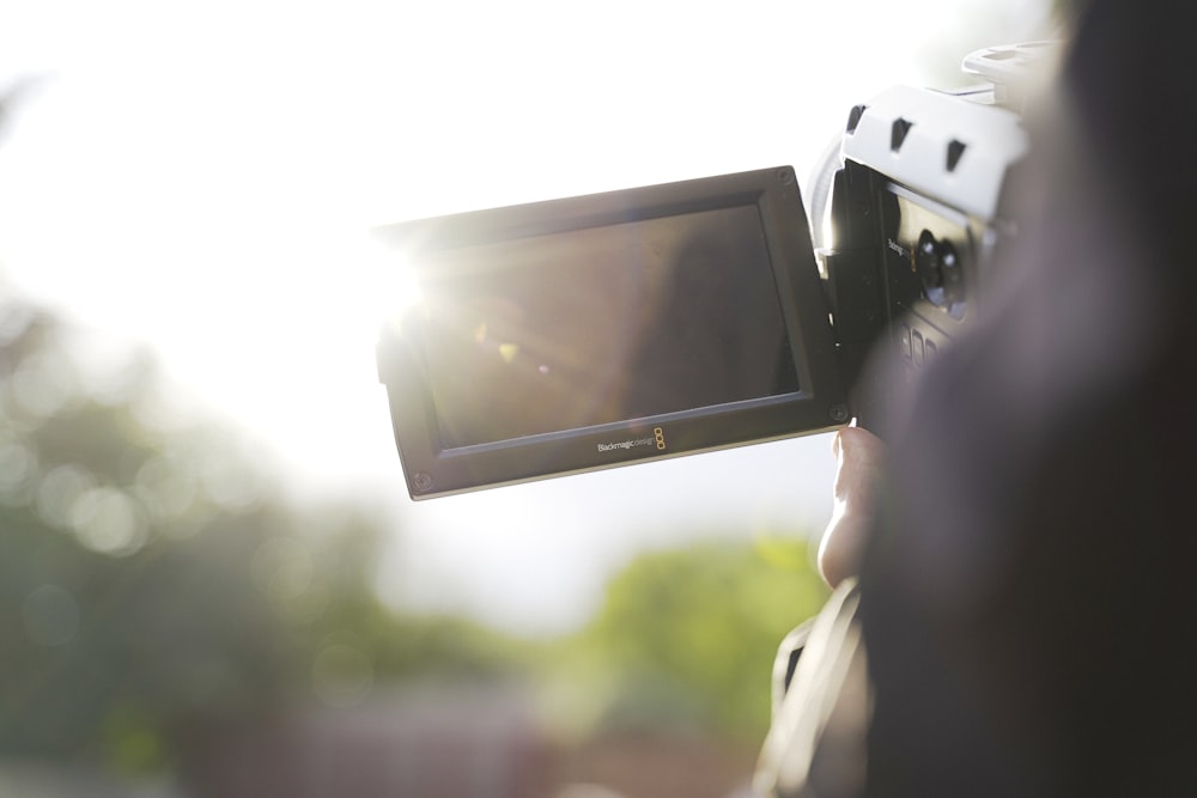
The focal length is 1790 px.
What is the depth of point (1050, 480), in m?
0.36
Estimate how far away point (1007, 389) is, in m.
0.36
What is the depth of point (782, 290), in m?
0.55
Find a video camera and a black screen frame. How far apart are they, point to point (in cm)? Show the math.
Video camera: pixel (702, 297), depth ~ 55.6 cm
Black screen frame: pixel (630, 432), depth ~ 55.5 cm
Offset in the image plane ~ 4.7 cm
Depth offset = 55.6 - 55.5 = 0.1 cm
Total distance = sqrt(offset in the image plane**2 + depth offset**2) = sqrt(4.7**2 + 0.1**2) = 4.7 cm
